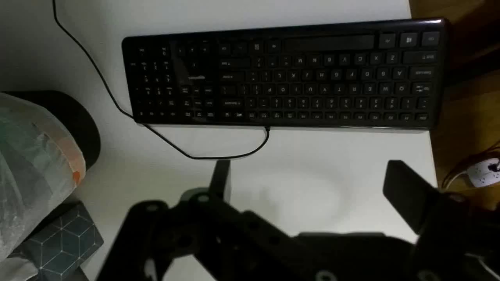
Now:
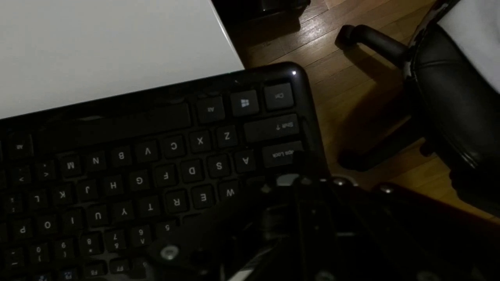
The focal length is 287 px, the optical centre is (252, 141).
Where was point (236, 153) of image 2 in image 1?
[395, 68]
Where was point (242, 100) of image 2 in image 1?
[407, 38]
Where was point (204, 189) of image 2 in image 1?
[371, 84]
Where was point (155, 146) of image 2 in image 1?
[349, 57]
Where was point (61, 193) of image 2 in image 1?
[293, 74]
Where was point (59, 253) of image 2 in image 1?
[286, 104]
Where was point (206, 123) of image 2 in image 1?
[382, 48]
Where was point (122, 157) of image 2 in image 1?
[329, 60]
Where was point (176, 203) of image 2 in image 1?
[353, 90]
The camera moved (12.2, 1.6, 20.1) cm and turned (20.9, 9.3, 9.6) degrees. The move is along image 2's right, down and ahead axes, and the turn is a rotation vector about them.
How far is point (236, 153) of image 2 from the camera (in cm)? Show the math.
Same point in image 1: (395, 68)
Lens distortion: small
Without the rotation = (395, 68) rotated by (-20.9, -9.3, -9.6) degrees = (333, 158)
Disparity in x = 333 − 236 = 97 px
Pixels from centre = 333 − 252 = 81 px
Depth = (focal length × move right − pixels from centre × move ahead) ÷ disparity = (287 × 12.2 − 81 × 20.1) ÷ 97 = (3501.4 − 1628.1) ÷ 97 = 1873.3 ÷ 97 = 19.3 cm
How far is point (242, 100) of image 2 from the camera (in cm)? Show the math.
Same point in image 1: (407, 38)
Lens distortion: small
Without the rotation = (407, 38) rotated by (-20.9, -9.3, -9.6) degrees = (335, 132)
Disparity in x = 335 − 242 = 93 px
Pixels from centre = 335 − 252 = 83 px
Depth = (focal length × move right − pixels from centre × move ahead) ÷ disparity = (287 × 12.2 − 83 × 20.1) ÷ 93 = (3501.4 − 1668.3) ÷ 93 = 1833.1 ÷ 93 = 19.7 cm
